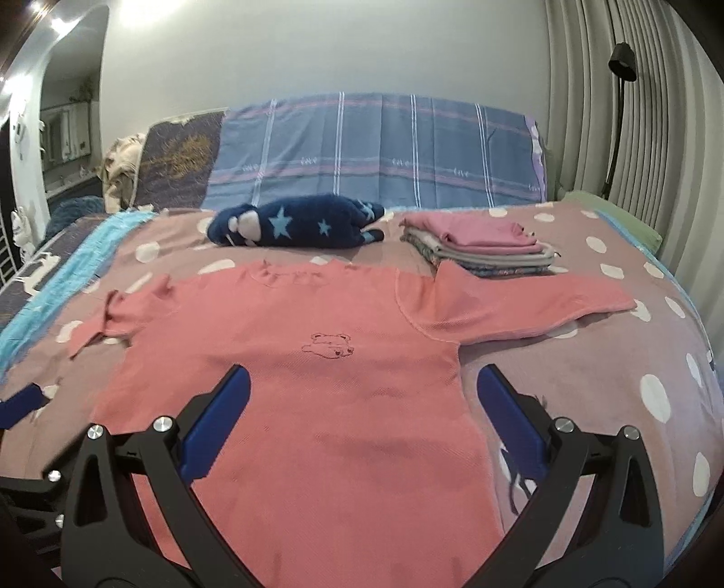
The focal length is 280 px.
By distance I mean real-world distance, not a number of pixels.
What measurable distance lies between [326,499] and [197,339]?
0.741ft

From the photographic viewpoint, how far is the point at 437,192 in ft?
3.29

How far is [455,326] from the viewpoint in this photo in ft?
1.00

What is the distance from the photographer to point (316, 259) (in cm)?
45.0

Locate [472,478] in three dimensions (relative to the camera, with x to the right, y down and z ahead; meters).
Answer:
(0.081, 0.141, 0.159)

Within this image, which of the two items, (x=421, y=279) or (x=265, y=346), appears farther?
(x=421, y=279)

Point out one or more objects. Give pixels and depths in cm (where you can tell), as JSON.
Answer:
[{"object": "polka-dot bedspread", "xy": [634, 362]}, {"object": "small salmon-pink long-sleeved shirt", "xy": [298, 407], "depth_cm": 21.9}]

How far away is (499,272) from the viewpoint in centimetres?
40.0

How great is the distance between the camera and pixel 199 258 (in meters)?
0.47

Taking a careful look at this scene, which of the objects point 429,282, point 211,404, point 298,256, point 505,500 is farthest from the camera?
point 298,256

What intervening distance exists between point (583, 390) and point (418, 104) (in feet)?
3.95

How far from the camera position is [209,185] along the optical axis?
0.98 meters

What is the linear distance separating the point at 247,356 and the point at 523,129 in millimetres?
1431

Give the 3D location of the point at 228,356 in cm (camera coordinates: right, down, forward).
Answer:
(-13.8, 7.1, 25.9)

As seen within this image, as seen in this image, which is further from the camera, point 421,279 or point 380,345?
point 421,279

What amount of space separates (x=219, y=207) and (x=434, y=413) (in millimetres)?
1065

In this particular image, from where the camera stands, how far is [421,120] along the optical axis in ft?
3.30

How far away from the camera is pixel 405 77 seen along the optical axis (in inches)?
40.14
